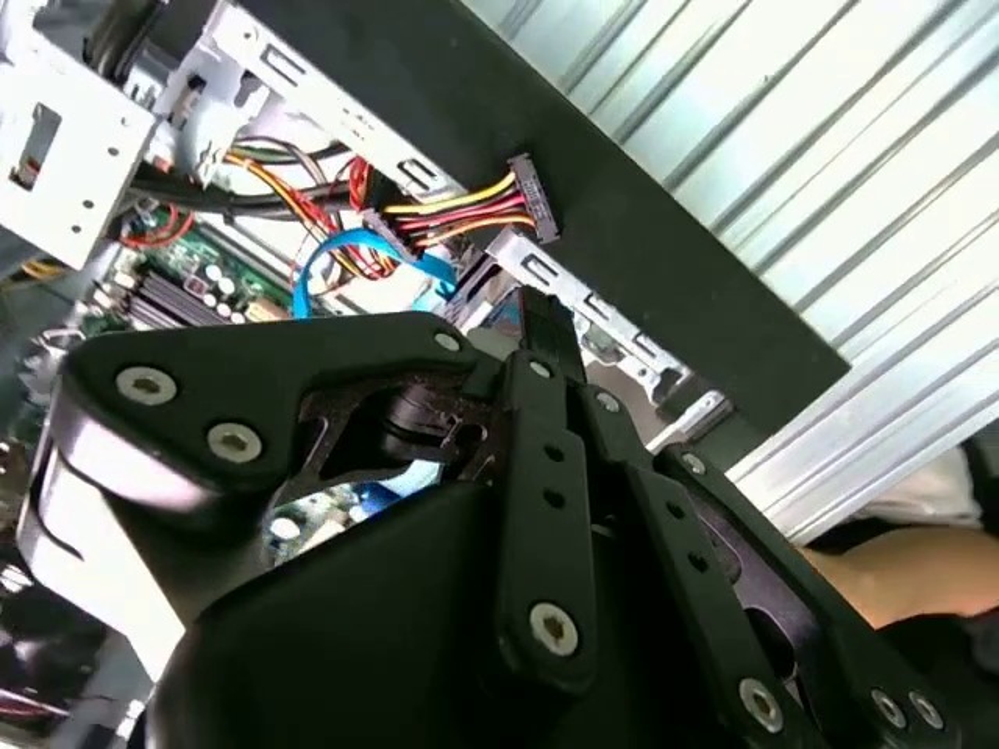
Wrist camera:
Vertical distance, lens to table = 348 millimeters
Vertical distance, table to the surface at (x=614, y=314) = 166 millimeters
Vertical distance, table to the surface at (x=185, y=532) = 296 millimeters
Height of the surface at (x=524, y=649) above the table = 309 millimeters
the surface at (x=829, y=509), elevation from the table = 0 millimeters
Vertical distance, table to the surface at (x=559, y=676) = 311 millimeters
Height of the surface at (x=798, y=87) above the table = 0 millimeters
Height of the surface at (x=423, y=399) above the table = 254 millimeters
